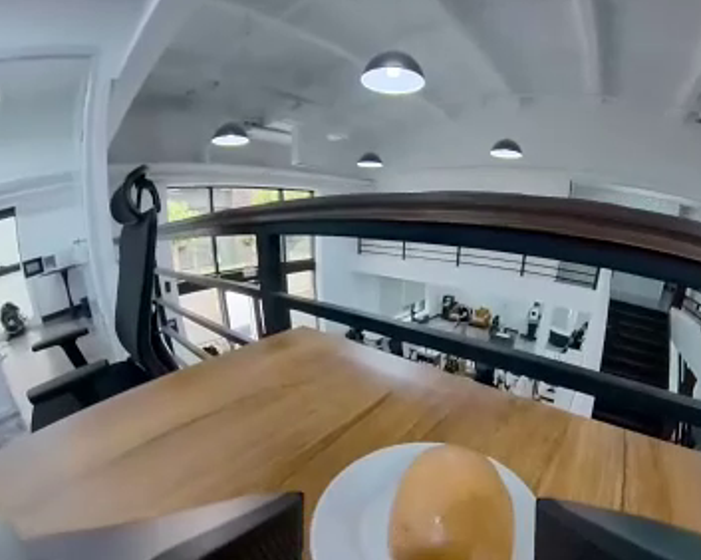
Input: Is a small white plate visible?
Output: yes
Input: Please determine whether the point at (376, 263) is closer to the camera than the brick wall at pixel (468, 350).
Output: The camera can't see the brick wall from here.
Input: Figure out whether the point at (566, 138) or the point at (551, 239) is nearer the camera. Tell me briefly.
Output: The point at (551, 239), I think.
